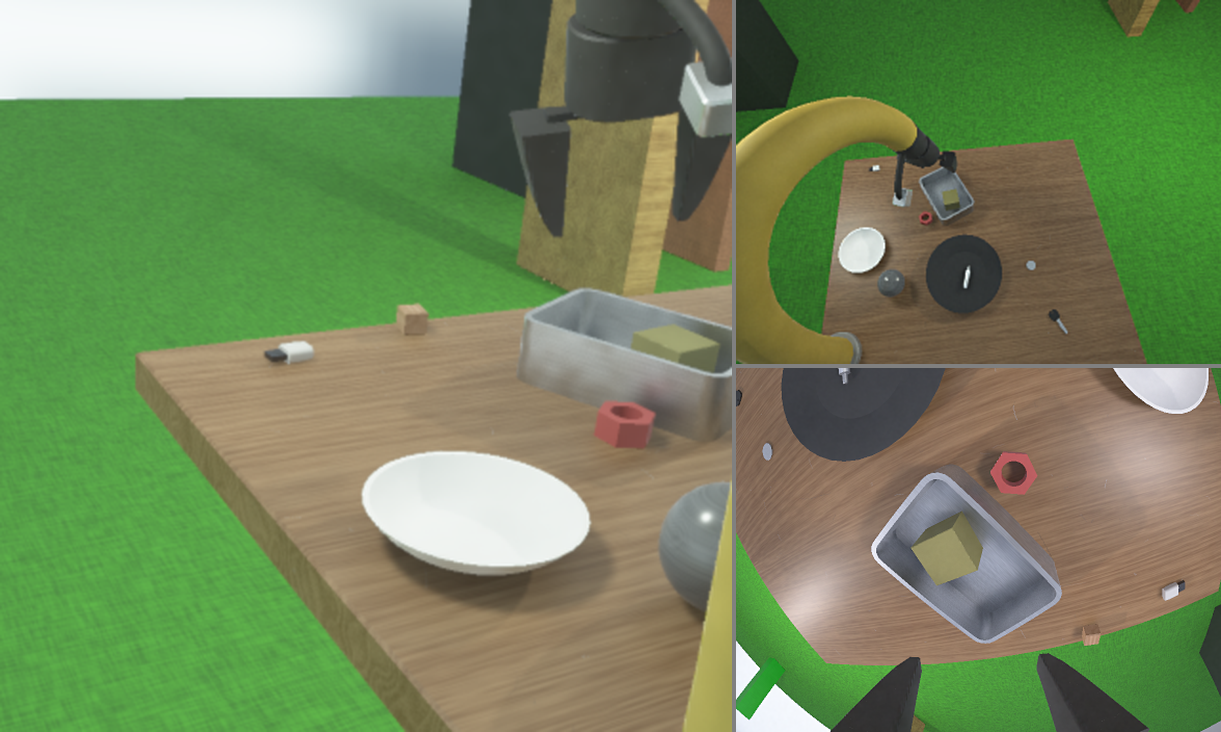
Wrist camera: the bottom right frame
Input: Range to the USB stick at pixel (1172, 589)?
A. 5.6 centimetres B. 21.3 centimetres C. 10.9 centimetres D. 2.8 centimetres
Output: B.
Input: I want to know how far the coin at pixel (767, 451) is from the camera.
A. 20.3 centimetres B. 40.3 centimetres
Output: A.
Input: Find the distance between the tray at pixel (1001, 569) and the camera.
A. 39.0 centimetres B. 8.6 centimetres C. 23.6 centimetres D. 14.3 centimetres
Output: C.
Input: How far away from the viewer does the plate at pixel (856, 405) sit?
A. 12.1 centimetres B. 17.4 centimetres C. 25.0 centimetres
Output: B.
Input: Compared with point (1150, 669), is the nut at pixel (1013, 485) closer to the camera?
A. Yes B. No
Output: A.
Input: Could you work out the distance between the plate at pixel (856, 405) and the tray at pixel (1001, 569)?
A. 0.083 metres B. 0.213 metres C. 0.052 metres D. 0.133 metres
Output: B.
